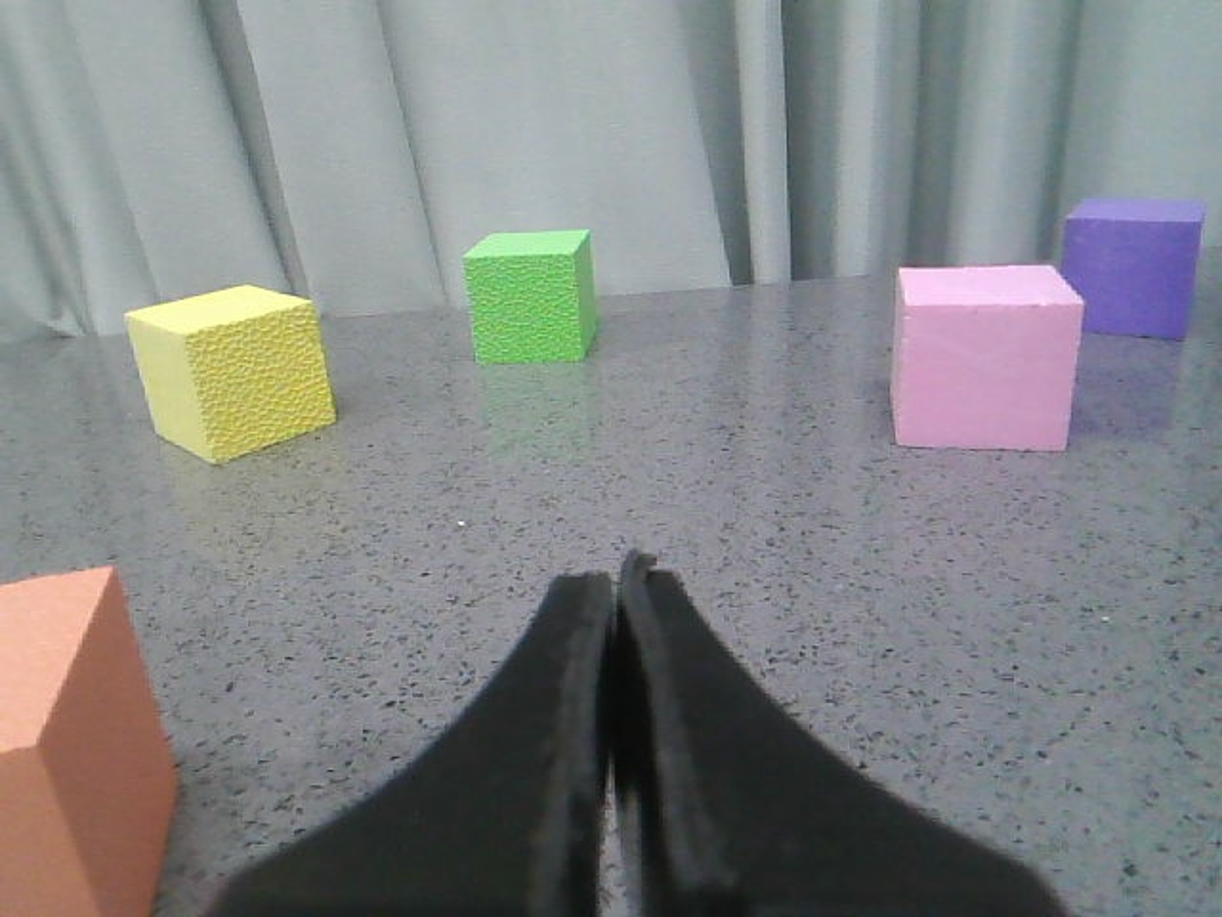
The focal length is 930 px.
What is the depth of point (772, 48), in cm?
59.5
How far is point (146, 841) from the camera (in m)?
0.20
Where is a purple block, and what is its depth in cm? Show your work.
Location: (1131, 249)
Opposite edges: (1125, 332), (1136, 199)
Span in pixels = √((1136 − 1125)² + (332 − 199)²) = 133 px
Real span ≈ 7.2 cm
Distance = focal length × real span / span in pixels = 930 × 7.2 / 133 = 50.3 cm
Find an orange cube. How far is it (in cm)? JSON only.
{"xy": [86, 763], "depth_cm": 17.3}
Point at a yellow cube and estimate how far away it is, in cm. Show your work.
Location: (231, 362)
Opposite edges: (146, 393), (323, 352)
Span in pixels = √((323 − 146)² + (393 − 352)²) = 182 px
Real span ≈ 8.3 cm
Distance = focal length × real span / span in pixels = 930 × 8.3 / 182 = 42.4 cm
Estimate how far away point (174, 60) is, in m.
0.57
